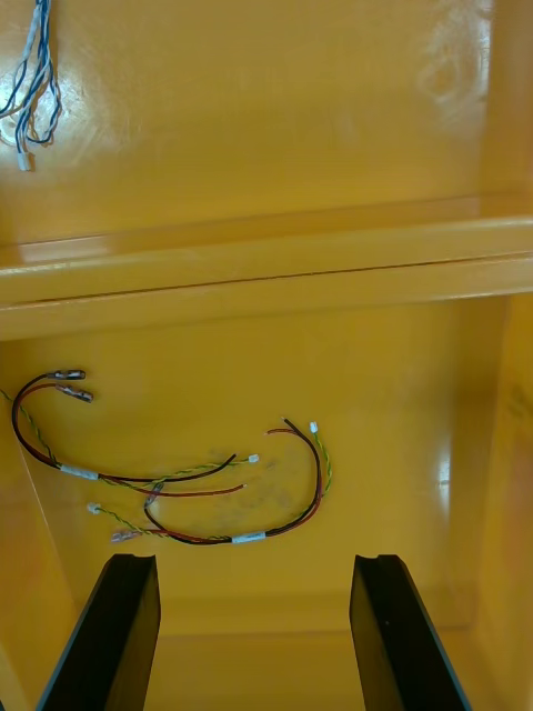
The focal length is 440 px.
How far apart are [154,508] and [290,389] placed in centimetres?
12.6

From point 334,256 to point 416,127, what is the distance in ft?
0.307

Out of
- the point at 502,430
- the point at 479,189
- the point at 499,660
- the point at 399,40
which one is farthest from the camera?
the point at 499,660

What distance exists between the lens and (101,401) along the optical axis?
10.52 inches

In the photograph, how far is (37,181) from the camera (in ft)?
0.732

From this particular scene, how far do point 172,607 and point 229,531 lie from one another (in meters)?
0.087

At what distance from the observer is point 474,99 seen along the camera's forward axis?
0.670 feet

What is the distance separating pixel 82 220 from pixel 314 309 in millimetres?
137

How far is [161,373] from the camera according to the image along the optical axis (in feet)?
0.851

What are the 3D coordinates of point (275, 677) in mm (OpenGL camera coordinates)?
(14, -230, -310)

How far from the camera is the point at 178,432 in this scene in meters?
0.273

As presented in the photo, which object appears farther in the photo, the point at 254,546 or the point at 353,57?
the point at 254,546

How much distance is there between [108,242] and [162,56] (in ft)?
0.294

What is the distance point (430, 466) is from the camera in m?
0.277

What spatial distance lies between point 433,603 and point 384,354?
20.2 centimetres

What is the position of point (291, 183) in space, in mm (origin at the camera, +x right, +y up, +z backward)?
(17, 86, -220)

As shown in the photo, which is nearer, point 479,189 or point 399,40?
point 399,40

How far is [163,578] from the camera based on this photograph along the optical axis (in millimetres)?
318

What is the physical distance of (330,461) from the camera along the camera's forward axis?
278 millimetres

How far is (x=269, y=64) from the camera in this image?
0.660 ft

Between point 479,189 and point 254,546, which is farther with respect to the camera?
point 254,546

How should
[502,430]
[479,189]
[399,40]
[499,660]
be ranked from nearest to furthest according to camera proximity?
[399,40] → [479,189] → [502,430] → [499,660]

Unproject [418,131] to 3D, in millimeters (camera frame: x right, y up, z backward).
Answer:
(78, 108, -210)
